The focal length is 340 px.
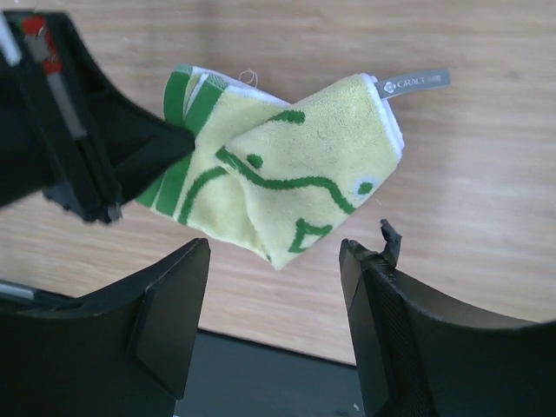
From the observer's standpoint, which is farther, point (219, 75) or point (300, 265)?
point (300, 265)

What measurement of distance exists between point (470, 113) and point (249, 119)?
157mm

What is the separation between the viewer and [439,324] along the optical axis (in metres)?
0.06

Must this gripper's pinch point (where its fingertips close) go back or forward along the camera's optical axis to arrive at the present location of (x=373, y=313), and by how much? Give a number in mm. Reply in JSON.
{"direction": "back", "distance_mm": 49}

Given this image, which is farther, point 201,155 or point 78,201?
point 201,155

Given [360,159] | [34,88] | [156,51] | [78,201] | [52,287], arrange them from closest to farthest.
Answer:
[34,88] → [78,201] → [360,159] → [156,51] → [52,287]

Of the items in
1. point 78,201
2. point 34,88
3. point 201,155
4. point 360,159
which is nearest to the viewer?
point 34,88

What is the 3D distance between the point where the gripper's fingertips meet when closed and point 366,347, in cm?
5.7

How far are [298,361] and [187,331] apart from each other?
22.3 centimetres

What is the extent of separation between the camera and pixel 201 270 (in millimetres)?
136

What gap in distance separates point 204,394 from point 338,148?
282 millimetres

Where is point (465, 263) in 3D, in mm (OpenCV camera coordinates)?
(143, 43, 259)

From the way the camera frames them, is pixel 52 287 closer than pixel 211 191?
No

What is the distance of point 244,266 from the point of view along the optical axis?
1.018 feet

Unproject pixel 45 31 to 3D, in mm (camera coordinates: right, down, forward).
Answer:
(-94, -71, 135)

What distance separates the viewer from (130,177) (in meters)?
0.21

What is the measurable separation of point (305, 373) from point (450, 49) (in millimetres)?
289

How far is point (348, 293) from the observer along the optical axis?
5.40 inches

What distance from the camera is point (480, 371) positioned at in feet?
0.17

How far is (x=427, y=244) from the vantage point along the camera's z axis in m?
0.26

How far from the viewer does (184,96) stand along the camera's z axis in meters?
0.24

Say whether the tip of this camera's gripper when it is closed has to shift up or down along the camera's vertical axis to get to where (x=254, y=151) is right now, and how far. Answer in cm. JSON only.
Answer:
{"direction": "up", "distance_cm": 5.7}

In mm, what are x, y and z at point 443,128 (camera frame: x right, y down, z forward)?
(119, -58, 246)

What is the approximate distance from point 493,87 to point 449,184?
7.2 cm

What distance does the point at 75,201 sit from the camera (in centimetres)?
16.4

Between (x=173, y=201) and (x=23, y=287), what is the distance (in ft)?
0.87

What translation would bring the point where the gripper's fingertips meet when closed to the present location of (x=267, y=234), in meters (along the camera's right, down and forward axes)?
(-0.006, 0.001, 0.101)
